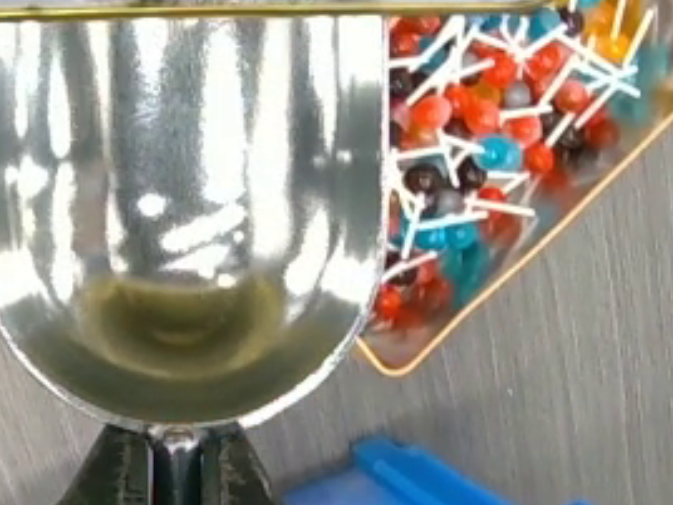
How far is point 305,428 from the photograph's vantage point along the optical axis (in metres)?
0.432

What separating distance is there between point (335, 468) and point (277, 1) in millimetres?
374

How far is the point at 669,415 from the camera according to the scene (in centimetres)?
53.7

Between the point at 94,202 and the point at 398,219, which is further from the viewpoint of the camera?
the point at 398,219

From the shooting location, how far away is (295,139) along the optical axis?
0.119 meters

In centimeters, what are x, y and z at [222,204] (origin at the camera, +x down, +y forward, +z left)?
(-0.6, 11.7, 1.4)

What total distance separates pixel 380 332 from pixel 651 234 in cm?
16.4

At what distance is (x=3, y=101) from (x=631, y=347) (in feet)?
1.466

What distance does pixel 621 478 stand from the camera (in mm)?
530

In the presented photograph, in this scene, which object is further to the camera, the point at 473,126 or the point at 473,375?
the point at 473,375

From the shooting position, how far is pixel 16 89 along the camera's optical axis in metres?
0.113

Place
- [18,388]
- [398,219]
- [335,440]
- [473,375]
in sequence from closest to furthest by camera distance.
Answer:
1. [18,388]
2. [398,219]
3. [335,440]
4. [473,375]

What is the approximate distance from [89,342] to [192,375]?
1.3 cm

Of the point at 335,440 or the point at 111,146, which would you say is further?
the point at 335,440

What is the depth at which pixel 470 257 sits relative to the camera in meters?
0.437

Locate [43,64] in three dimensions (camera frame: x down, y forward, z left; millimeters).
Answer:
(-22, 113, 34)

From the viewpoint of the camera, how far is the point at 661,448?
21.24 inches

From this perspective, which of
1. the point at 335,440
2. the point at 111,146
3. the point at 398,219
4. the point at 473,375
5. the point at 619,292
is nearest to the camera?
the point at 111,146

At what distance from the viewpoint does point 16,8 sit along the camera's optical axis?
0.286 feet

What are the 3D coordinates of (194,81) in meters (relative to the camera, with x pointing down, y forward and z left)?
(-0.020, 0.115, 0.017)

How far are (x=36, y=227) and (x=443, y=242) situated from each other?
321mm

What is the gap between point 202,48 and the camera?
11.5 centimetres

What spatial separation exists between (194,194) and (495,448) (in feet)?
1.296
